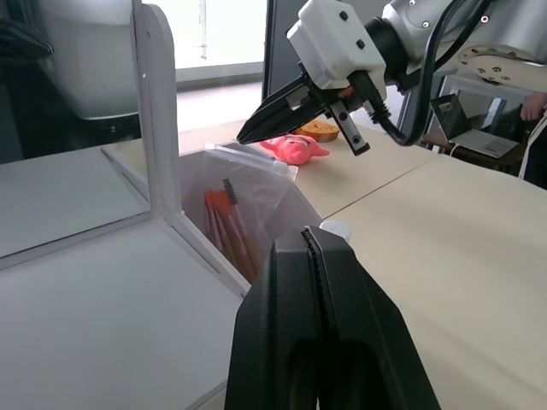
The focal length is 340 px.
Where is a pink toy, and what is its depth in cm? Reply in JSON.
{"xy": [295, 149], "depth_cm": 56.8}
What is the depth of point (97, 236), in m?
0.206
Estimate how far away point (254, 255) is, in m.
0.304
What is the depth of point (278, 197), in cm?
29.7
